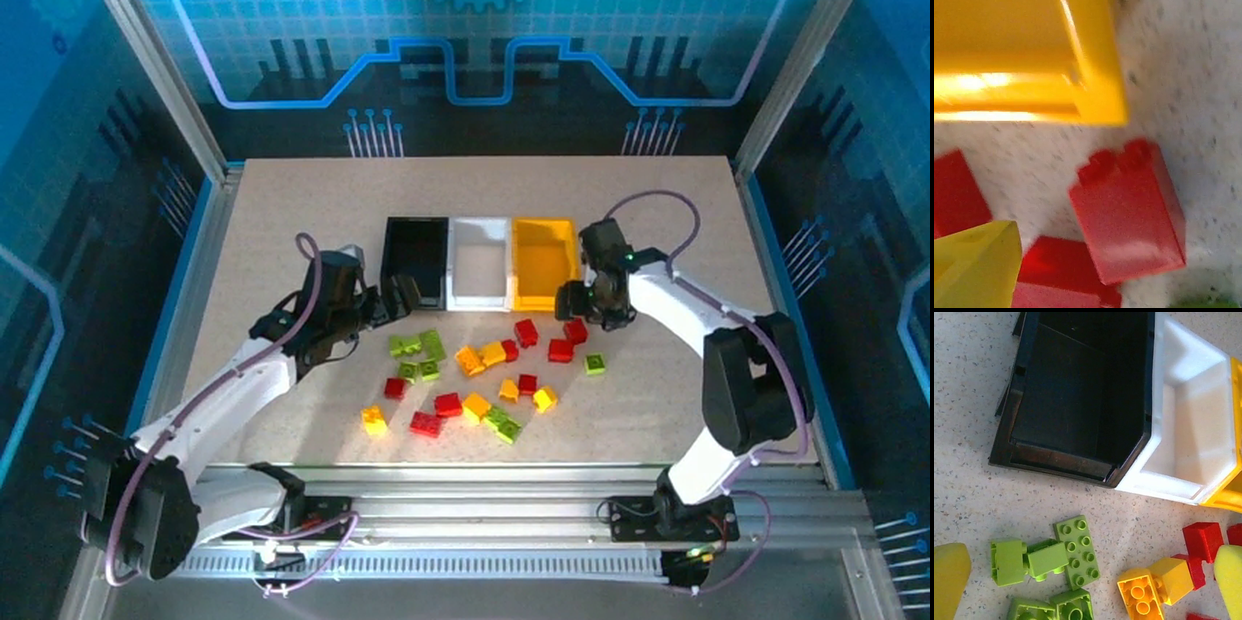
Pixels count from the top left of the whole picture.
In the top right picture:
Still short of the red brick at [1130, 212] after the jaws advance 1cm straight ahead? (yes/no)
yes

